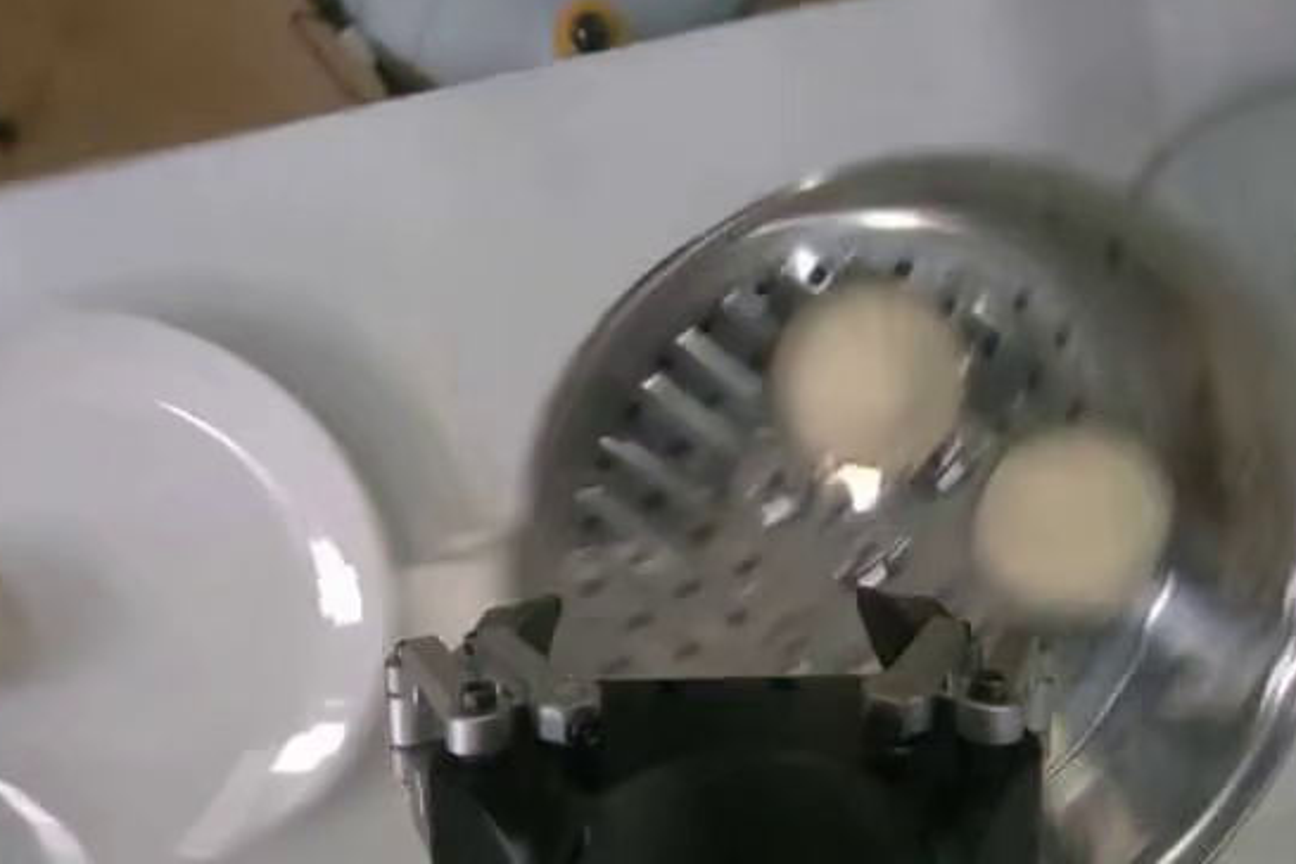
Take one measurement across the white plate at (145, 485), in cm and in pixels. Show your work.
Actual size ~ 21.0 cm
Edges: (13, 589), (388, 589)
Size in the image = 388 - 13 = 375 px
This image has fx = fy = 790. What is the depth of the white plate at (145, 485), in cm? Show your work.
Distance from the camera = focal length * actual size / size in the image = 790 * 21.0 / 375 = 44.2 cm
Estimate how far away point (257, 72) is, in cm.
105.8
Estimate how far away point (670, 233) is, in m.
0.46
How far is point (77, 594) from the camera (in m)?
0.44
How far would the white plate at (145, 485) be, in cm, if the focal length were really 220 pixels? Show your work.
Distance from the camera = focal length * actual size / size in the image = 220 * 21.0 / 375 = 12.3 cm
